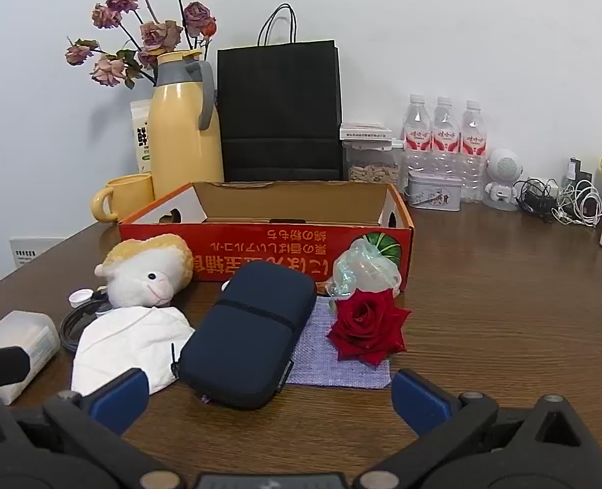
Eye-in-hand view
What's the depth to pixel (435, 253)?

Roughly 492mm

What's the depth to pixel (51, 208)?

Roughly 1044mm

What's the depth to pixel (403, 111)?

Roughly 777mm

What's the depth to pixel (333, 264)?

Roughly 355mm

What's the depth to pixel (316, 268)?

Roughly 388mm

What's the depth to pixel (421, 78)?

Roughly 740mm

